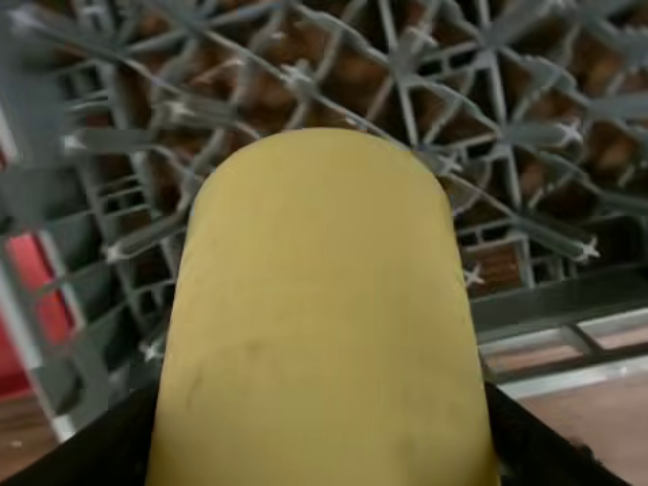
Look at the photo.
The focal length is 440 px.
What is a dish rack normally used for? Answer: It holds washed dishes while they drain and dry.
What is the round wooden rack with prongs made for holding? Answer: The pronged rack isn't round or wooden; it's a grey plastic-looking grid.
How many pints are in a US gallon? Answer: Eight pints.
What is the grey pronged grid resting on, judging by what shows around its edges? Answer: A brown surface.
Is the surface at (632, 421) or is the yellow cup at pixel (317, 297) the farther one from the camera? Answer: The surface at (632, 421).
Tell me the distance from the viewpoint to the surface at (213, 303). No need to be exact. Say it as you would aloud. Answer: Eight centimetres.
